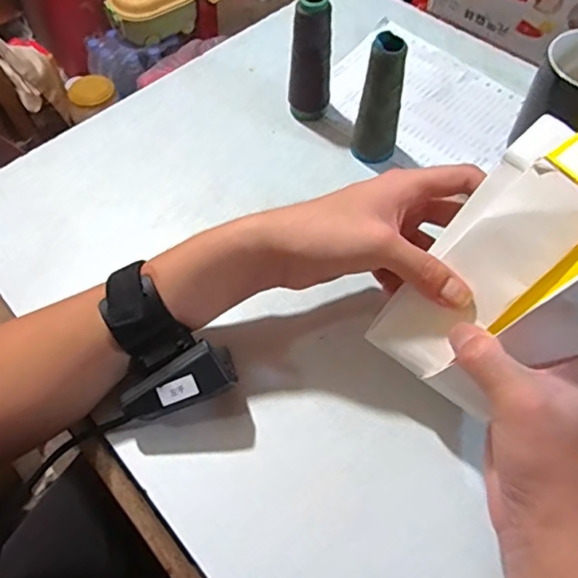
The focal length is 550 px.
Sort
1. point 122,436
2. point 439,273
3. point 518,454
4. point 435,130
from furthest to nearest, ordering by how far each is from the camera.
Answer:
1. point 435,130
2. point 122,436
3. point 439,273
4. point 518,454

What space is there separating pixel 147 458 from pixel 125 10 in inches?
52.78

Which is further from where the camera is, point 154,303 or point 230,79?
point 230,79

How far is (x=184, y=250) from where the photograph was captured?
32.0 centimetres

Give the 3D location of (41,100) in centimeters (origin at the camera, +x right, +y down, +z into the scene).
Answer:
(-58.2, -44.1, 123.1)

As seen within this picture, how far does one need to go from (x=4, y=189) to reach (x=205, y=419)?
276mm

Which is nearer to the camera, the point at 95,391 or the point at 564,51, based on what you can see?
the point at 95,391

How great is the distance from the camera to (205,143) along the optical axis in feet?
1.601

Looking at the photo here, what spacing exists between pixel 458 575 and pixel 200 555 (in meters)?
0.143

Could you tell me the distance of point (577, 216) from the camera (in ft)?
0.930

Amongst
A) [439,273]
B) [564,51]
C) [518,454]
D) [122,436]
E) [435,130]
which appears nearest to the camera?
[518,454]

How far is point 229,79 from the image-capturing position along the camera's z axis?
536 mm

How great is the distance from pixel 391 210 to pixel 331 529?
186 mm

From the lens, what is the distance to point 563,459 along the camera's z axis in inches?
10.13

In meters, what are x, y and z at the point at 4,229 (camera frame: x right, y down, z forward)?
(-0.237, -0.049, 0.441)

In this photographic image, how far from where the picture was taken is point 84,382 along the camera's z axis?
328mm

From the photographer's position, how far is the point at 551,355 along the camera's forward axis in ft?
0.914

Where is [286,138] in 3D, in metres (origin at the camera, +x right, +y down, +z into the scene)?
(-0.002, -0.139, 0.499)

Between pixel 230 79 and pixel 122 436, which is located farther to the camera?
pixel 230 79

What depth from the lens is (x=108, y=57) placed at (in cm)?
145.5

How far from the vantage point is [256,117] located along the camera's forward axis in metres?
0.508

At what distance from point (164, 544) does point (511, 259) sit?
0.860ft

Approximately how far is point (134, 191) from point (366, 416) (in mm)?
264
